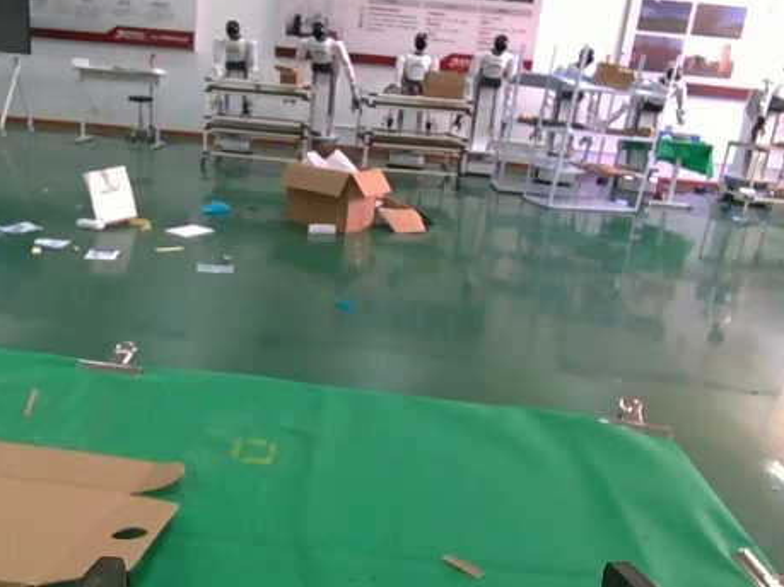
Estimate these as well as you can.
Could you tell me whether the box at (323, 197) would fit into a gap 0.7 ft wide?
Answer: no
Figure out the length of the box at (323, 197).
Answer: 1.9 ft
